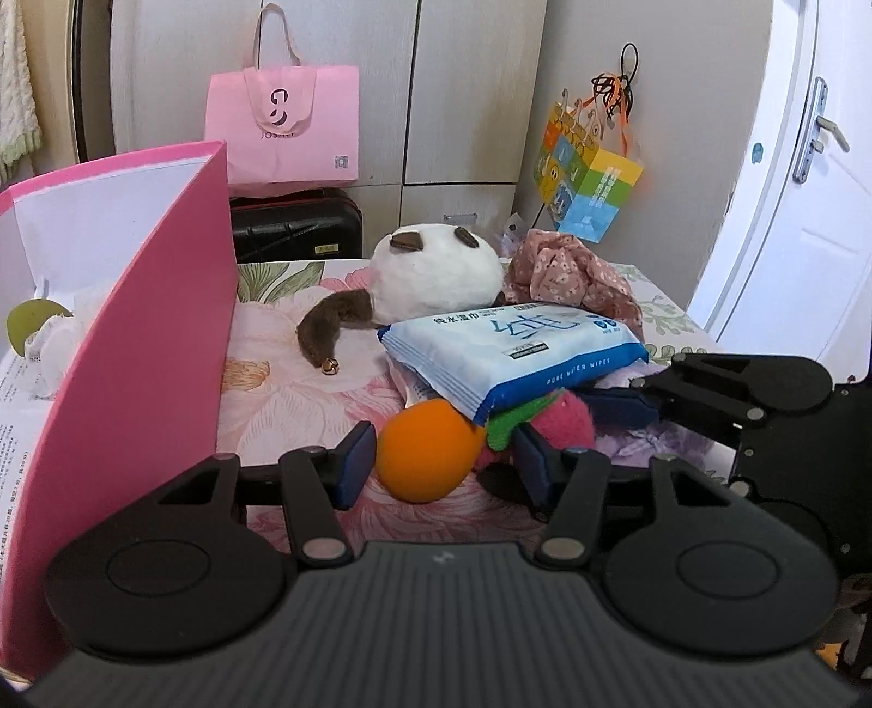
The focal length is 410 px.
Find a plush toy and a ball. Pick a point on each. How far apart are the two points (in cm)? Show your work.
Plush toy: at (436, 281), depth ≈ 22.4 cm
Ball: at (423, 455), depth ≈ 14.4 cm
Difference across the image ≈ 7.4 cm
Depth difference = 22.4 - 14.4 = 8.0 cm
Total distance = √(difference across the image² + depth difference²) = √(7.4² + 8.0²) = 10.9 cm
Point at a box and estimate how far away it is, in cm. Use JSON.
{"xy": [136, 338], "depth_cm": 9.0}
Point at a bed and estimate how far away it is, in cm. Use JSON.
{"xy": [284, 349], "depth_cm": 22.9}
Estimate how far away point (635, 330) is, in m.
0.210
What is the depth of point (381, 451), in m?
0.153
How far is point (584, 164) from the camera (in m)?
0.657
